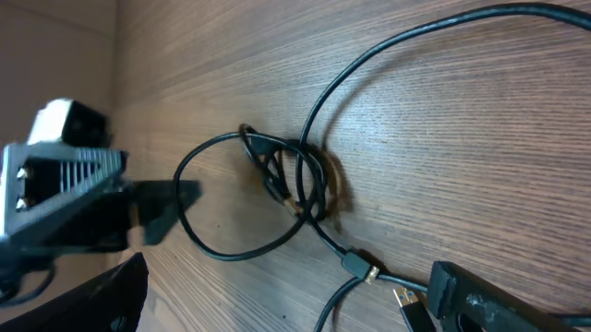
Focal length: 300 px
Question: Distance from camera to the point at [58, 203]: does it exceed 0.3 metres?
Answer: no

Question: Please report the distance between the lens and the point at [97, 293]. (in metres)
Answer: 0.071

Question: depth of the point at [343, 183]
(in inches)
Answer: 9.4

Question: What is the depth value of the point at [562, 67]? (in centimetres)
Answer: 14.7

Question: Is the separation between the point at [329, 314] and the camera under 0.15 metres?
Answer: no

